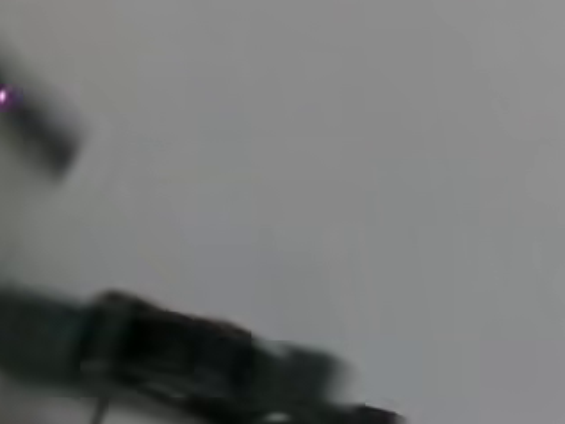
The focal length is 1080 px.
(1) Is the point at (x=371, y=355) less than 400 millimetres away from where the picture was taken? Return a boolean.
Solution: false
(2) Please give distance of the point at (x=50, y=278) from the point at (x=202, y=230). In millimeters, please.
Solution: 263 millimetres
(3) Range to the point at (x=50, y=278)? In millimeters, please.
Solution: 1013 millimetres
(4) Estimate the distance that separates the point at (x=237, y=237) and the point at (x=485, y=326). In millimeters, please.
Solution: 220 millimetres
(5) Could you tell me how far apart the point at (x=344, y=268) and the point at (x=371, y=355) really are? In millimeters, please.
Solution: 59 millimetres
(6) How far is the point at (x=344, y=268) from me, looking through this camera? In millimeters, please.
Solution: 697 millimetres
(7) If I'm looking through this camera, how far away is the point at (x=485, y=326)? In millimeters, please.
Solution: 620 millimetres
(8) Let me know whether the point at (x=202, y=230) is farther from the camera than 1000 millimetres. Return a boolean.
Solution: false
